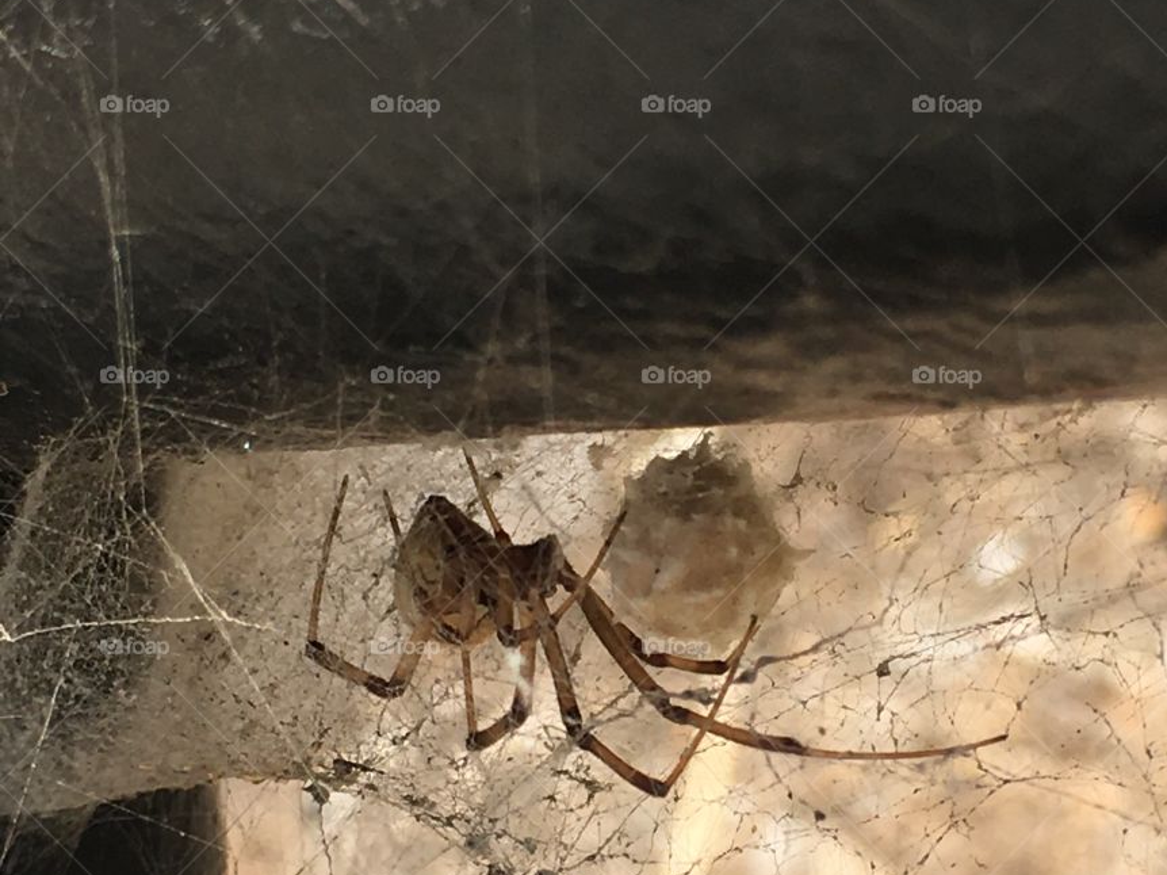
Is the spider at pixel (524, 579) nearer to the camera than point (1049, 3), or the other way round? Point (1049, 3)
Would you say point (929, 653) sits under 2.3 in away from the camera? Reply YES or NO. NO
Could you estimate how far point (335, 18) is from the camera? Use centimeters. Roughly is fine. About 6 cm
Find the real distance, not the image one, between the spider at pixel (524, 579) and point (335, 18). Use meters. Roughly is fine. About 0.04 m
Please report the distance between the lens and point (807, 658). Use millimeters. About 102 mm
